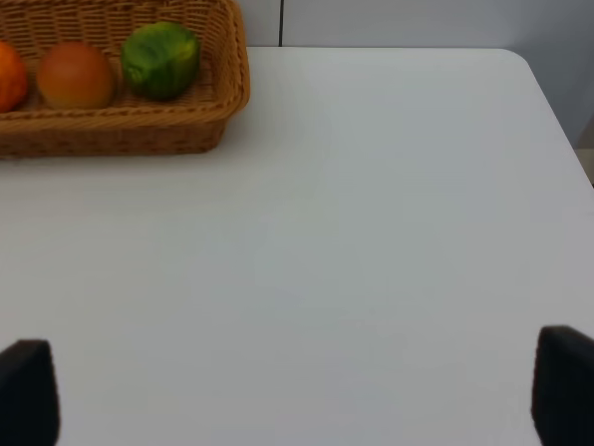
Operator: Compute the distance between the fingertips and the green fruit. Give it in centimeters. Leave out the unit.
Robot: 44.0
